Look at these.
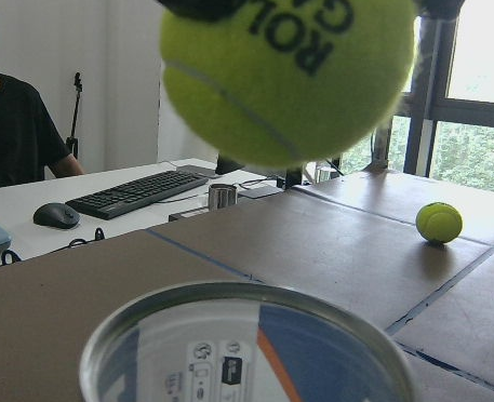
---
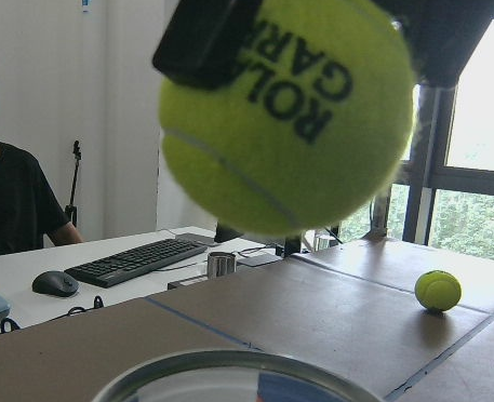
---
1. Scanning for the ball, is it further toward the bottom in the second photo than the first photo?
yes
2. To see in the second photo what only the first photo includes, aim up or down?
down
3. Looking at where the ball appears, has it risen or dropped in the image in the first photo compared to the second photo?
risen
